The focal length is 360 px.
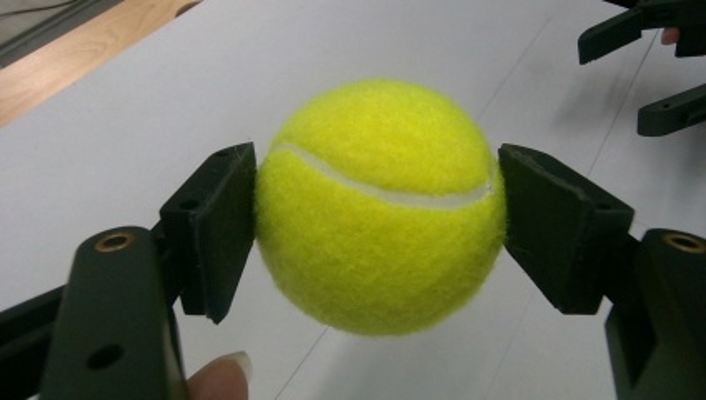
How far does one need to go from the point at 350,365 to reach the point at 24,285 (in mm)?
202

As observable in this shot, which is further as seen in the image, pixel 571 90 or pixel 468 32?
pixel 468 32

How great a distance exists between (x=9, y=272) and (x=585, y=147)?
411 millimetres

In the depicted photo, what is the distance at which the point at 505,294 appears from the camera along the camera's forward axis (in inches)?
8.80

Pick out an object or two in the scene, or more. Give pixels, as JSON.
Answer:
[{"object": "tennis ball", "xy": [378, 207]}]

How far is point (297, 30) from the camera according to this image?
35.0 centimetres

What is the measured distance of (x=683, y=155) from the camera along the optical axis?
0.283 m

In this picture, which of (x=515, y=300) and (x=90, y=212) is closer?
(x=515, y=300)

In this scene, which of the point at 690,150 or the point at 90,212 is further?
the point at 690,150

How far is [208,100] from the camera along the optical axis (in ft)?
0.980

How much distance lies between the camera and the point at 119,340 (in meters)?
0.051

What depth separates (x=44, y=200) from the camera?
0.812 ft

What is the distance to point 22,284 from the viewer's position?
0.713 ft

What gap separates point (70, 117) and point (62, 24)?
1649 millimetres

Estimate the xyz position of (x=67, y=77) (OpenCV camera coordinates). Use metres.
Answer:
(-0.276, -0.119, 0.346)

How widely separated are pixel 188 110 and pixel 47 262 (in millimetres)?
143

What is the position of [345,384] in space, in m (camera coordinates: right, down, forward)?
(-0.004, 0.100, 0.195)

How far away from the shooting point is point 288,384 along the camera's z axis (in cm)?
19.5
